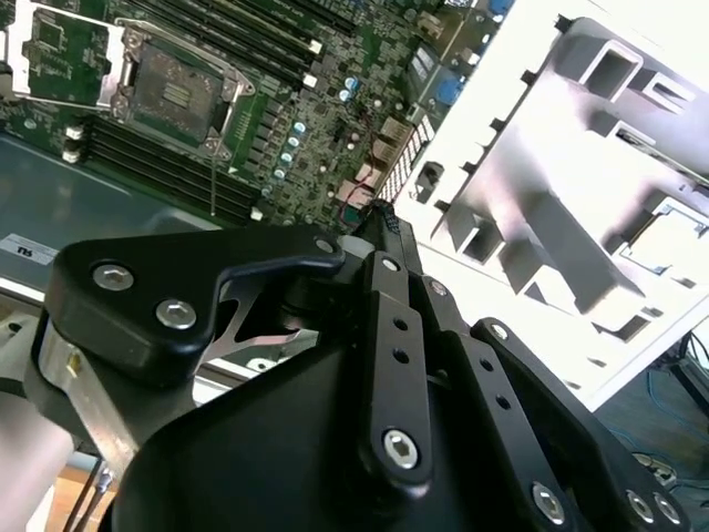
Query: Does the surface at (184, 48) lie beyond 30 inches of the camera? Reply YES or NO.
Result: NO
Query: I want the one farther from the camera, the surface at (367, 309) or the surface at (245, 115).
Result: the surface at (245, 115)
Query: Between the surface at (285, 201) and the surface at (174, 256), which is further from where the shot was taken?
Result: the surface at (285, 201)
